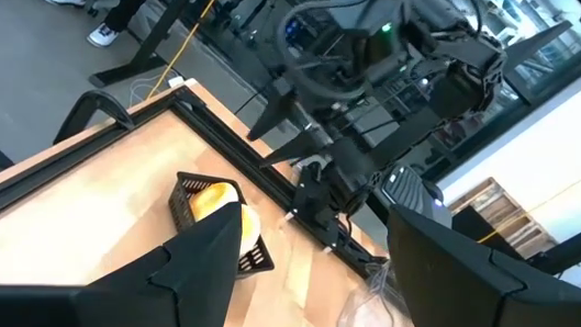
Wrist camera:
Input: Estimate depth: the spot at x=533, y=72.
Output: 3386 millimetres
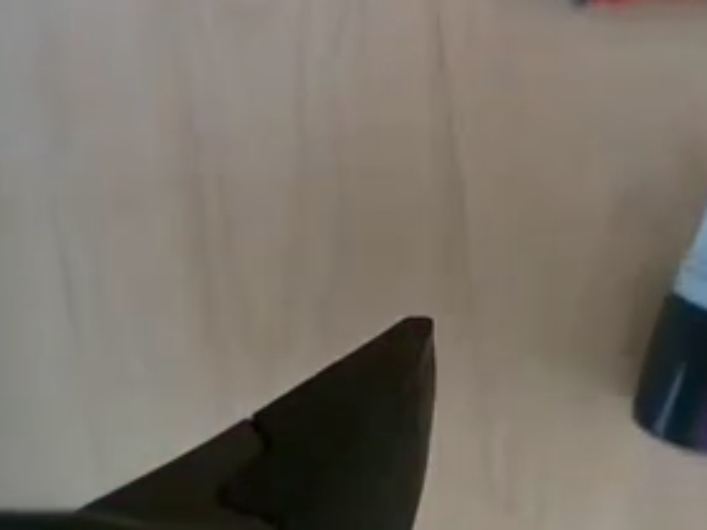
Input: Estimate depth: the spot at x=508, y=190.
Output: 143 millimetres
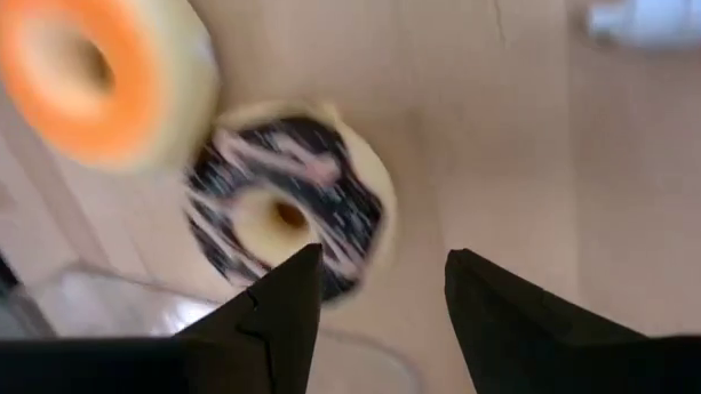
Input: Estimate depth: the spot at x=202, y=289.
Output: 195 millimetres
